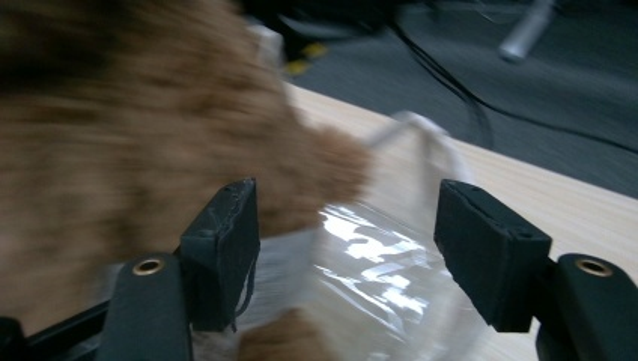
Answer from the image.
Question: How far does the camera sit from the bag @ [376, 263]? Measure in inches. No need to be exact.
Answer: 13 in

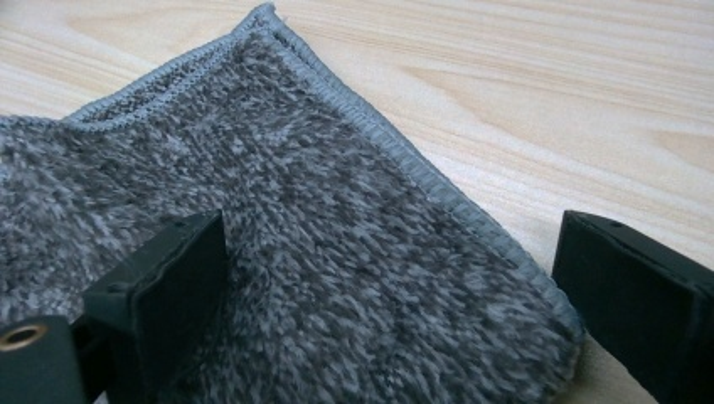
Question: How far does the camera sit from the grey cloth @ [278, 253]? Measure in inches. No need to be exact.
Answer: 3 in

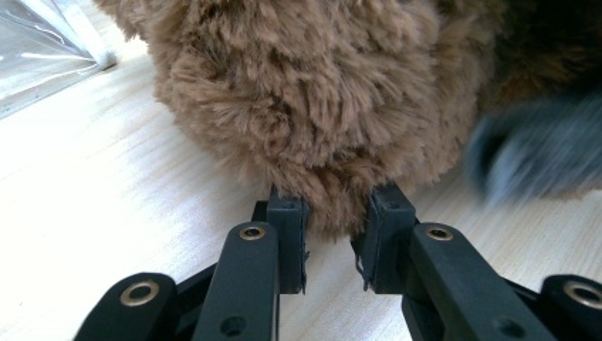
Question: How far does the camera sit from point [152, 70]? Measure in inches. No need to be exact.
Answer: 7 in

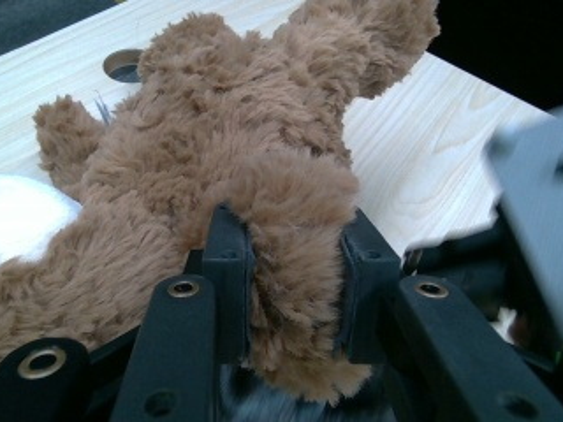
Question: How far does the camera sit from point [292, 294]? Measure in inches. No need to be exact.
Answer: 4 in

